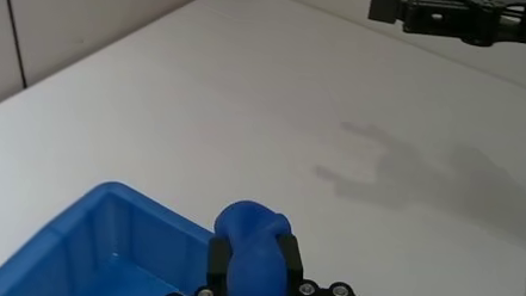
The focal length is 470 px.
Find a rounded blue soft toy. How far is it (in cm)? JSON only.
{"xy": [255, 278], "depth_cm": 15.1}
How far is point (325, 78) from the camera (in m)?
0.60
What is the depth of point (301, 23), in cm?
72.3
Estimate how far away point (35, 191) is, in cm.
39.0
